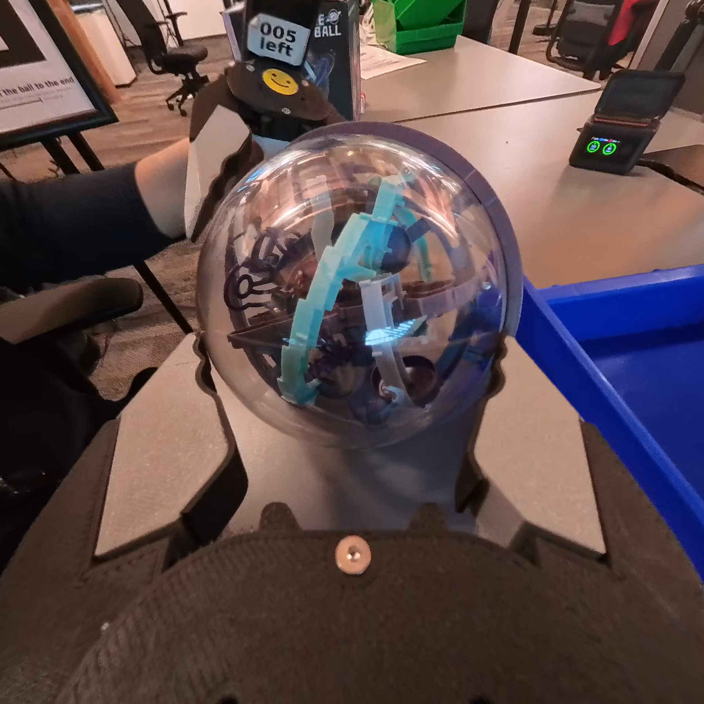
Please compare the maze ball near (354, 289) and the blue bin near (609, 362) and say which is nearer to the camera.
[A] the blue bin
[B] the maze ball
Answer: [B]
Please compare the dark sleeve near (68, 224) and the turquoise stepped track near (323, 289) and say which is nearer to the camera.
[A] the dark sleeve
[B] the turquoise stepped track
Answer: [B]
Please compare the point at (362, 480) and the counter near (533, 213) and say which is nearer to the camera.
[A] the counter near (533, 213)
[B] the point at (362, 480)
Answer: [B]
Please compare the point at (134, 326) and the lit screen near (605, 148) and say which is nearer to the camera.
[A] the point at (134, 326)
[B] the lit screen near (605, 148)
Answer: [B]
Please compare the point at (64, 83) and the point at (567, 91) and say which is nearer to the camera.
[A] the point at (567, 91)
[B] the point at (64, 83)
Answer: [B]
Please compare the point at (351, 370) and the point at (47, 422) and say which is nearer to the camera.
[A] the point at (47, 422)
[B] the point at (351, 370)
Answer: [B]
